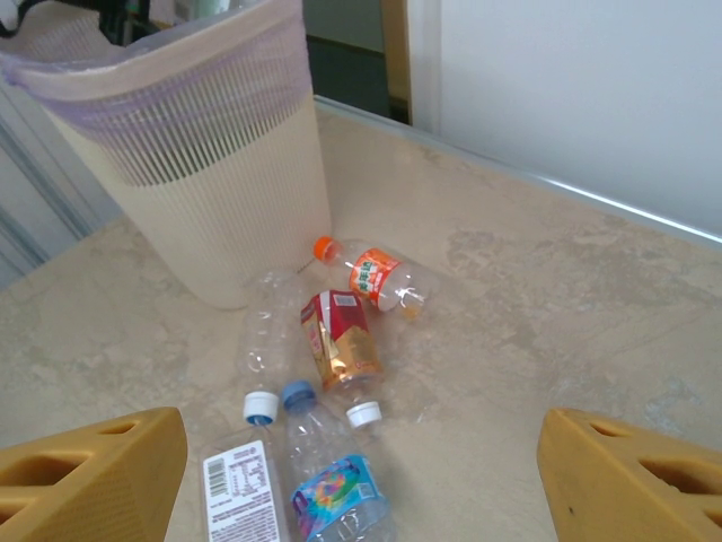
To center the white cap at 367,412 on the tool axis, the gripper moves 0.4 centimetres to the right and 22.2 centimetres down.
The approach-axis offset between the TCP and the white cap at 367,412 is 22.9 centimetres.
